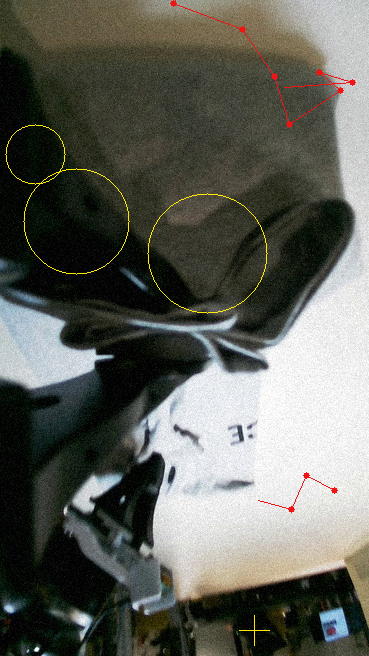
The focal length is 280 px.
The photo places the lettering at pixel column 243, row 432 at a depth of 359 mm.
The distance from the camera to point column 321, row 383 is 315 mm.
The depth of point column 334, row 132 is 151 mm.
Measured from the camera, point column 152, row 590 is 255 mm away.
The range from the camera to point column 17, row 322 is 210 mm.
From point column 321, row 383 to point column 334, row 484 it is 305 mm.
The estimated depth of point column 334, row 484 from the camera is 497 mm.
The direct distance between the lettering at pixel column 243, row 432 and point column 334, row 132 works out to 316 mm.
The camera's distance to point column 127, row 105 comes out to 131 mm.
